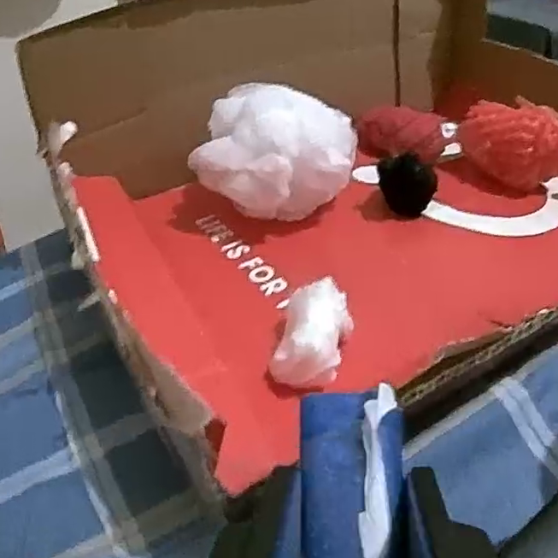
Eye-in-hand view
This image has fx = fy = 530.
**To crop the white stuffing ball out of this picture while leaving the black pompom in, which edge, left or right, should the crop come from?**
left

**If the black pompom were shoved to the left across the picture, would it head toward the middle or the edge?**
the middle

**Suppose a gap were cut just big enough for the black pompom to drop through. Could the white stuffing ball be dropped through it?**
no

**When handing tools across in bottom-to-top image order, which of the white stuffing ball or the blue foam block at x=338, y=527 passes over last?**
the white stuffing ball

